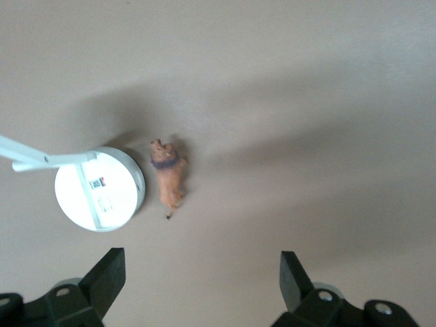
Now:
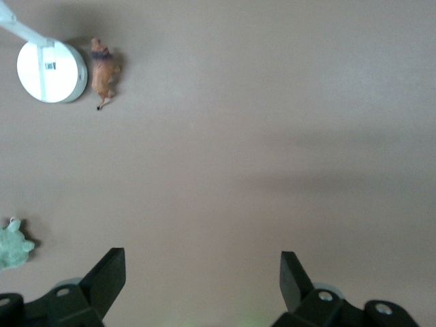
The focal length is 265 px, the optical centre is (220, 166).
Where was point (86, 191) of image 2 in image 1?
[173, 317]
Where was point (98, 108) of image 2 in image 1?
[168, 217]
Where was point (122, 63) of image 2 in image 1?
[186, 152]
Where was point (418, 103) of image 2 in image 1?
out of view
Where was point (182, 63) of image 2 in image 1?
[269, 131]
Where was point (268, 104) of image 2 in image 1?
[400, 156]
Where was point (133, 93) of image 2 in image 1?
[210, 187]
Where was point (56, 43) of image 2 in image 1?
[98, 154]
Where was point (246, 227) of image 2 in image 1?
hidden
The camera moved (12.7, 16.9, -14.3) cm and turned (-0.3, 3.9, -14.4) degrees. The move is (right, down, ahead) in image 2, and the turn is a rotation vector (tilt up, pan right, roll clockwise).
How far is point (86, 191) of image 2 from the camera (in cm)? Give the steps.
Same point in image 1: (173, 317)
Lens distortion: small
With the camera's turn undone = (173, 317) rotated by (0.3, -3.9, 14.4) degrees = (118, 299)
Parallax in y = 299 − 191 = 108 px
Pixels from centre = 299 − 166 = 133 px
Depth = (focal length × move down − pixels from centre × move ahead) / parallax = (265 × 16.9 − 133 × (-14.3)) / 108 = (4478.5 − (-1901.9)) / 108 = 6380.4 / 108 = 59.1 cm
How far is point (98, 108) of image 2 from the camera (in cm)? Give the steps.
Same point in image 1: (168, 217)
Lens distortion: small
With the camera's turn undone = (168, 217) rotated by (0.3, -3.9, 14.4) degrees = (138, 199)
Parallax in y = 199 − 108 = 91 px
Pixels from centre = 199 − 166 = 33 px
Depth = (focal length × move down − pixels from centre × move ahead) / parallax = (265 × 16.9 − 33 × (-14.3)) / 91 = (4478.5 − (-471.9)) / 91 = 4950.4 / 91 = 54.4 cm
